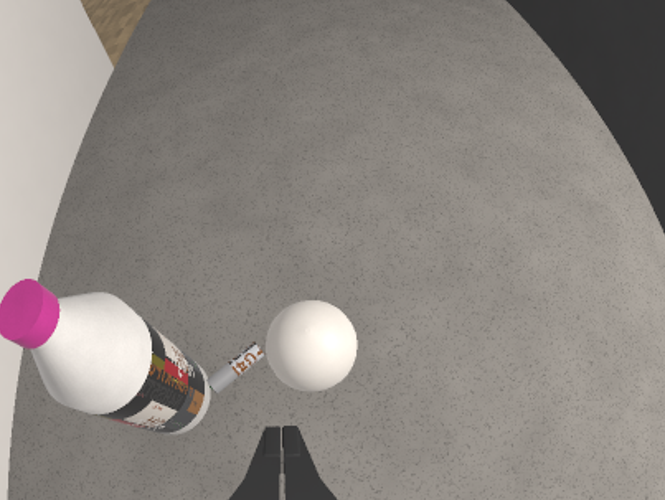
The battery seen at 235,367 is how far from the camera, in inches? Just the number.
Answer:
11.7
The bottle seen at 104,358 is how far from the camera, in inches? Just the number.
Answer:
6.6
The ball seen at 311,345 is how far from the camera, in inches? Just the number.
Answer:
9.9
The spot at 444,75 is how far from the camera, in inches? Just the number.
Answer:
19.9
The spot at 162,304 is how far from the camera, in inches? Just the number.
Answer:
13.4
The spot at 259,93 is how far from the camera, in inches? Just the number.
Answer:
19.3
